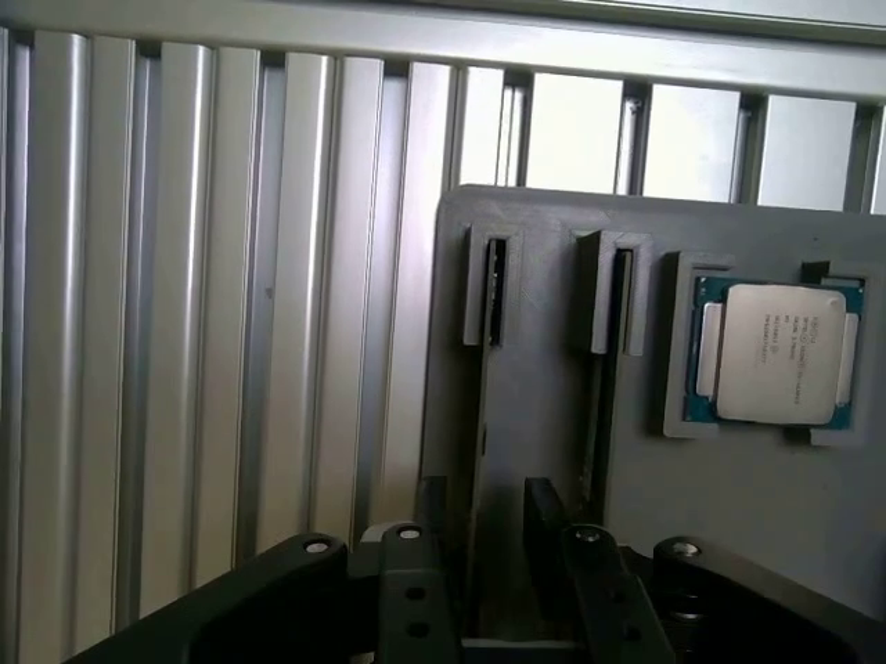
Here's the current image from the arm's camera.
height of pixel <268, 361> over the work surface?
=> 0.0 centimeters
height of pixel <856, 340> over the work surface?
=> 2.0 centimeters
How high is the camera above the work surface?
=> 18.5 centimeters
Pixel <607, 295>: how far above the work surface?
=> 3.1 centimeters
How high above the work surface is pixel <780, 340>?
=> 2.3 centimeters
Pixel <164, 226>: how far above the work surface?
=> 0.0 centimeters
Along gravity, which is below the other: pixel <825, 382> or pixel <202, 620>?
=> pixel <825, 382>
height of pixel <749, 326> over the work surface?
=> 2.3 centimeters
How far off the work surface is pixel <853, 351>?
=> 2.0 centimeters
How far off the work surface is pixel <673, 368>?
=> 1.9 centimeters
